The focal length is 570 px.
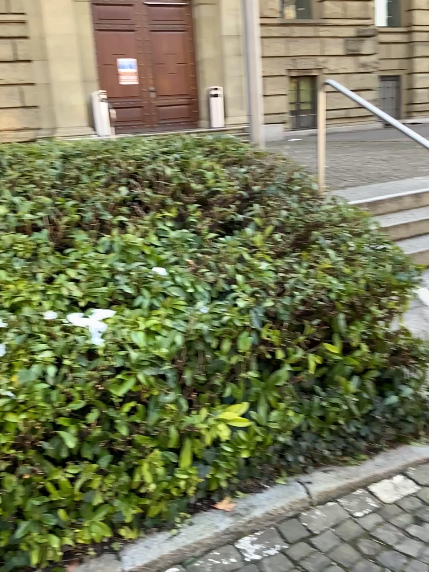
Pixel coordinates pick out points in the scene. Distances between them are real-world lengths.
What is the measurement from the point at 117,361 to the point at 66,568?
762 mm

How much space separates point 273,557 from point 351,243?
146 cm

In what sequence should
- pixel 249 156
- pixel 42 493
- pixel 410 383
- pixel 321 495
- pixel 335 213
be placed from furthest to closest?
pixel 249 156
pixel 335 213
pixel 410 383
pixel 321 495
pixel 42 493

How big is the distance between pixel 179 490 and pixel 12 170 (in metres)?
1.80

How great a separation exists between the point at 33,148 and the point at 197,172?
97 centimetres

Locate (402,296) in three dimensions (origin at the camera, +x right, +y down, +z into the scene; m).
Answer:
(0.89, 0.05, 2.69)

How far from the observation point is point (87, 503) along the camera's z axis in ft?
7.05

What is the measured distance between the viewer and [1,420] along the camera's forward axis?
194cm

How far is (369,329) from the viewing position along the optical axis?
262 cm

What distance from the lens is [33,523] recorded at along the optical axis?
2.08m

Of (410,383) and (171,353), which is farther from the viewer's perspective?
(410,383)

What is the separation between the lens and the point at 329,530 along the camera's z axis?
7.59 feet

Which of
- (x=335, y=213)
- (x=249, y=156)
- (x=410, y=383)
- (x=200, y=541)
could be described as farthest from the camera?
(x=249, y=156)

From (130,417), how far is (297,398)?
82 cm

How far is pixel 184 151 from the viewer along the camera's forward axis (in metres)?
3.53

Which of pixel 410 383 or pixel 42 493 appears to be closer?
pixel 42 493

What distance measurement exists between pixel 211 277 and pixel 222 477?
838 millimetres

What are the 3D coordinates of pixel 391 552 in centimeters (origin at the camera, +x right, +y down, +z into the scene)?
(67, 101, 220)

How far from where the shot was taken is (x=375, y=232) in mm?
3057

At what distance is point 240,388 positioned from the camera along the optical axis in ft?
7.78

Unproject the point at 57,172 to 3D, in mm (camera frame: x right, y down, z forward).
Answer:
(-831, -600, 2999)

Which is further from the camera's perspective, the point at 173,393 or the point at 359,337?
the point at 359,337

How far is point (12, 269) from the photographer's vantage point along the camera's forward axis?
2.35m
